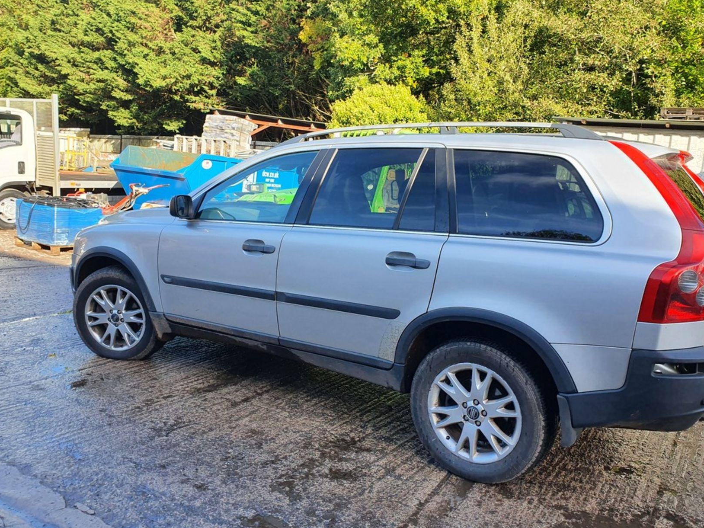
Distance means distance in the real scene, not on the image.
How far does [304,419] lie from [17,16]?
4760 centimetres

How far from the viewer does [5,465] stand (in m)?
3.46

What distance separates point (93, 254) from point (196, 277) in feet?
3.69

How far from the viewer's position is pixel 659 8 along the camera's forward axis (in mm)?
13496

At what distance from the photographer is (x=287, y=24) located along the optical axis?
25.7 meters

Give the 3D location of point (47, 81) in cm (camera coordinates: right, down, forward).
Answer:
(-1736, -1038, 3750)

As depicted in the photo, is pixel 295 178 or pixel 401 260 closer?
pixel 401 260

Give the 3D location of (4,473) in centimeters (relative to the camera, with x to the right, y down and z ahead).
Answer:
(-179, 108, 337)

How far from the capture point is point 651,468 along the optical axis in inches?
148

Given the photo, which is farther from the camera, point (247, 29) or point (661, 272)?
point (247, 29)

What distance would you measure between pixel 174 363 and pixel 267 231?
1687 millimetres

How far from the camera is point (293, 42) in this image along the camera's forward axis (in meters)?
26.0

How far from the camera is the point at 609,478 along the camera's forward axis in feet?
11.9

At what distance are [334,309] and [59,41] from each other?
123ft

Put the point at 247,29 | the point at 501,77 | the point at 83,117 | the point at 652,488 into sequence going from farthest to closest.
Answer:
the point at 83,117
the point at 247,29
the point at 501,77
the point at 652,488

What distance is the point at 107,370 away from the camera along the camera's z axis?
499 centimetres

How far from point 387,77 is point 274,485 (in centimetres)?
1510

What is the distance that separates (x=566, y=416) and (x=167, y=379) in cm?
294

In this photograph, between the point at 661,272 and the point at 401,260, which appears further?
the point at 401,260

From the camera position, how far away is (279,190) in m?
4.32

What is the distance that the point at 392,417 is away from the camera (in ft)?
14.4

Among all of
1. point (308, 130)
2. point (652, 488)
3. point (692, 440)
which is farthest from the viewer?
point (308, 130)

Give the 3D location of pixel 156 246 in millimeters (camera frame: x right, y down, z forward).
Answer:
(-1415, -128, 4757)
